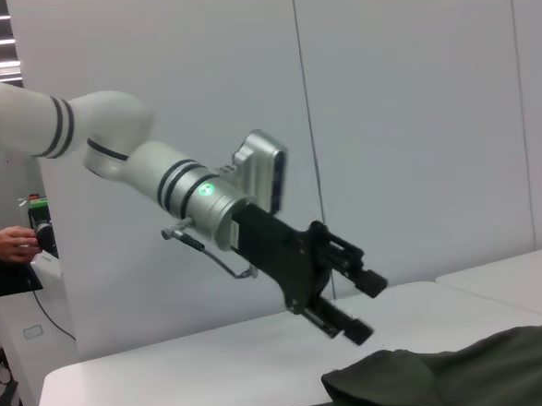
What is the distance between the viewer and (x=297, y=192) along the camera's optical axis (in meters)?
0.886

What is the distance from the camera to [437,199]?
960mm

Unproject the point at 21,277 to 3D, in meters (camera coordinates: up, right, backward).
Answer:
(-0.212, -0.709, -1.601)

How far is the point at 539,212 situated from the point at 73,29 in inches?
32.88

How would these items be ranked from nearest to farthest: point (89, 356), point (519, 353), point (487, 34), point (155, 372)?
point (519, 353), point (155, 372), point (89, 356), point (487, 34)

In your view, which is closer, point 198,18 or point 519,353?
point 519,353

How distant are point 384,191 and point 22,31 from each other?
58.6 centimetres

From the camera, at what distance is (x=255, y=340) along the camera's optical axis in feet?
2.488

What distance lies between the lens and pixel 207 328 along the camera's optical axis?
0.852 metres

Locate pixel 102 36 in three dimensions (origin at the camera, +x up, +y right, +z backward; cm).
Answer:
(23.0, -23.3, -78.1)

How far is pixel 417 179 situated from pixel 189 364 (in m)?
0.489

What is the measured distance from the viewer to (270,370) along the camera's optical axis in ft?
2.114

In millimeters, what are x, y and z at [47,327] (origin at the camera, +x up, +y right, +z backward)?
(-359, -645, -1621)

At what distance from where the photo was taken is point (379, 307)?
0.820 metres

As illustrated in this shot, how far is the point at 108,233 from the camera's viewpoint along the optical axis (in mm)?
806

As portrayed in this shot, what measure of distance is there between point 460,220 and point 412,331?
13.42 inches

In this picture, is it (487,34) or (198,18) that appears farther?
(487,34)

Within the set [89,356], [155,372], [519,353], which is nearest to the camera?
[519,353]

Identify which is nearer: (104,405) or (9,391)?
(104,405)

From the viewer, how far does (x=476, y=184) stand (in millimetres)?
982

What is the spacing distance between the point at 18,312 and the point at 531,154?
1.382m

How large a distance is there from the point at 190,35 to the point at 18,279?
108.9 centimetres

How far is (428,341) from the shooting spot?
0.660 m
